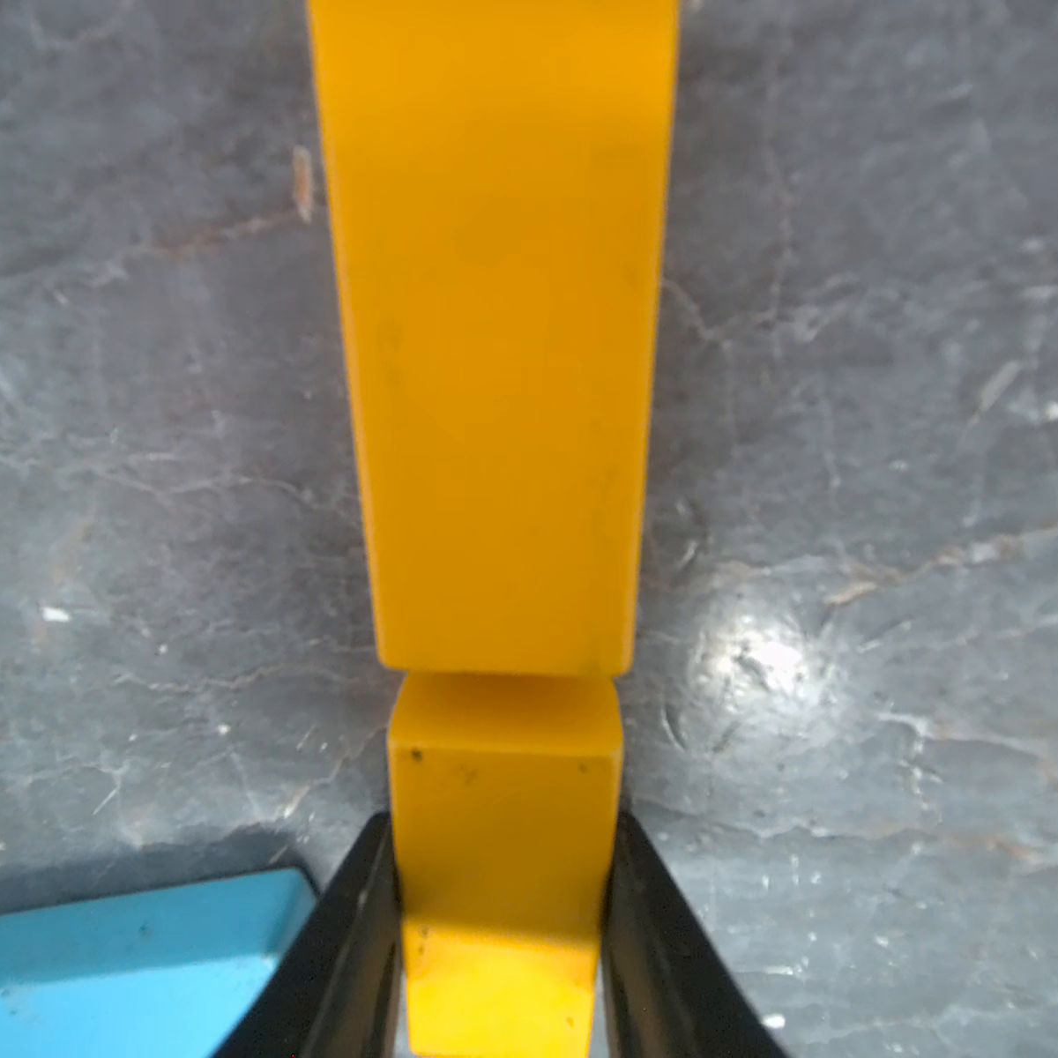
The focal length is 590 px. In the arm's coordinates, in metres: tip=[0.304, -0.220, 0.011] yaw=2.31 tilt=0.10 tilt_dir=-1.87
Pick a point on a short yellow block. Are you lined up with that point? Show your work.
Short yellow block: pixel (503, 826)
Where the gripper would land: (500, 847)
Gap right in the image: about 0.001 m
Gap up in the image: about 0.018 m
Image right, in the arm's axes = (cos(yaw), sin(yaw)) = (cos(2.31), sin(2.31)) = (-0.674, 0.739)
Image up, in the arm's axes = (-sin(yaw), cos(yaw)) = (-0.739, -0.674)
Move = gap right * image right + gap up * image up = 0.001 * (-0.674, 0.739) + 0.018 * (-0.739, -0.674) = (-0.014, -0.011) m
Target = tip + move = (0.304, -0.220) + (-0.014, -0.011) = (0.290, -0.231) m
Distance to move = sqrt((-0.014)^2 + (-0.011)^2) = 0.018 m
Lined up (within 0.02 m)? 0.018 < 0.02, so yes
